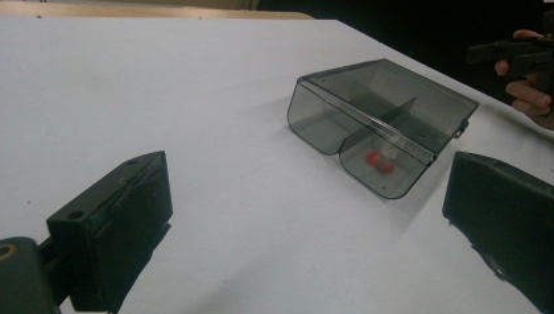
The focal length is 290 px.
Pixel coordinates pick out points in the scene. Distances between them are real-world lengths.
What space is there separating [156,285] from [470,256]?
0.693ft

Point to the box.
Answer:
(383, 111)

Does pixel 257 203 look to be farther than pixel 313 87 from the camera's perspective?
No

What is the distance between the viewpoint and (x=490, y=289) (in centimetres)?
18.8

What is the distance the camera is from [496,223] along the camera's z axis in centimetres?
7.6

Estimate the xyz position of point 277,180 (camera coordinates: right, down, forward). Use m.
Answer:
(0.000, 0.017, 0.212)

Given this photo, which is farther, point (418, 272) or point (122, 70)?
point (122, 70)

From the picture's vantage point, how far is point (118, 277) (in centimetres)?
6.5

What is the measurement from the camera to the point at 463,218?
0.085m

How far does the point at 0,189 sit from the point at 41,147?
36mm

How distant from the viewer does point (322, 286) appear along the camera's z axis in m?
0.157

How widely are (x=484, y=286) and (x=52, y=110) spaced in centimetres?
32.2

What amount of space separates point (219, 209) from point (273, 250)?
0.136 feet

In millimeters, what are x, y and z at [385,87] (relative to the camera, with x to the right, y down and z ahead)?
(140, -89, 368)

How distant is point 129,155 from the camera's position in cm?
19.1

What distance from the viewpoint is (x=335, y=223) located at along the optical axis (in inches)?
7.66

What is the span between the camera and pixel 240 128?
0.249m

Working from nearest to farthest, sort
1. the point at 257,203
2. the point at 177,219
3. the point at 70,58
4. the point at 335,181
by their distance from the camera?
the point at 177,219 < the point at 257,203 < the point at 335,181 < the point at 70,58
